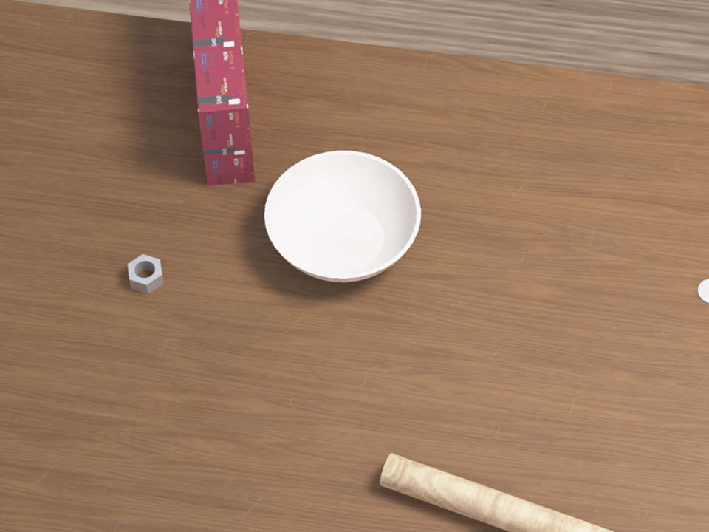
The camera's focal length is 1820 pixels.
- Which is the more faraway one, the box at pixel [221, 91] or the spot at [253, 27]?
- The spot at [253, 27].
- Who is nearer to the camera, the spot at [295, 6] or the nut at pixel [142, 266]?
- The nut at pixel [142, 266].
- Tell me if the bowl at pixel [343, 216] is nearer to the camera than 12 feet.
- Yes.
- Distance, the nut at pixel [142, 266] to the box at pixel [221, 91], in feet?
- 0.5 feet.
